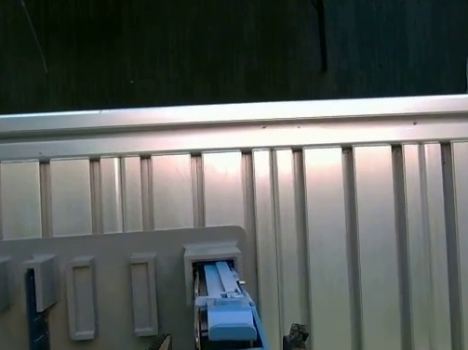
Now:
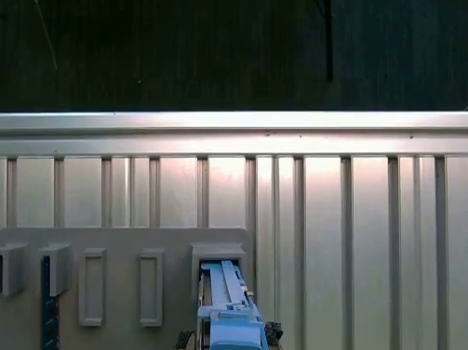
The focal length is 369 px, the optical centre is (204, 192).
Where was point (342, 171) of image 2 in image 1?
[344, 162]
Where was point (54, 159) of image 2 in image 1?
[39, 162]
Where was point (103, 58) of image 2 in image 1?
[94, 59]
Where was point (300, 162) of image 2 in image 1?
[300, 155]
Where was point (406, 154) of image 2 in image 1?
[410, 141]
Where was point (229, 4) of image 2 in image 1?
out of view
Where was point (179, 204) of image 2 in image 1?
[173, 204]
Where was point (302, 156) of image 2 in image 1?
[301, 148]
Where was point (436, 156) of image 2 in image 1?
[442, 142]
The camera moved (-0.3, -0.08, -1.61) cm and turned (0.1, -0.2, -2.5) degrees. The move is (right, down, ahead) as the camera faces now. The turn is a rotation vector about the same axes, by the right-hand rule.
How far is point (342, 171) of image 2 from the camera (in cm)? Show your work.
Match in image 1: (344, 162)
Lens distortion: small
Corrected for the turn = (344, 162) rotated by (-0.1, 0.2, 2.5) degrees = (347, 169)
Parallax in x = 347 - 342 = 5 px, too small to triangulate
Estimated depth: about 30.8 cm
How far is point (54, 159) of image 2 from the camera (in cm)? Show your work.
Match in image 1: (39, 162)
Lens distortion: small
Corrected for the turn = (39, 162) rotated by (-0.1, 0.2, 2.5) degrees = (42, 156)
Parallax in x = 42 - 54 = -12 px
Pixels from centre = 42 - 204 = -162 px
Depth = (focal length * move right - pixels from centre * move ahead) / parallax = (369 * (-0.3) - (-162) * (-1.61)) / (-12) = (-110.7 - 260.82) / (-12) = -371.52 / (-12) = 31.0 cm
